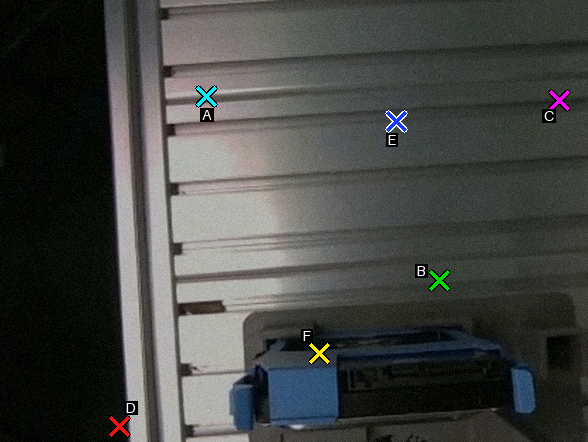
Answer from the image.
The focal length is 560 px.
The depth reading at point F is 24 centimeters.
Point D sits 118 centimeters from the camera.
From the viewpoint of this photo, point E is 38 centimeters away.
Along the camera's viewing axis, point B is 36 centimeters out.
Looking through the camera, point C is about 37 centimeters away.
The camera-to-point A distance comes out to 39 centimeters.
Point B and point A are 20 centimeters apart.
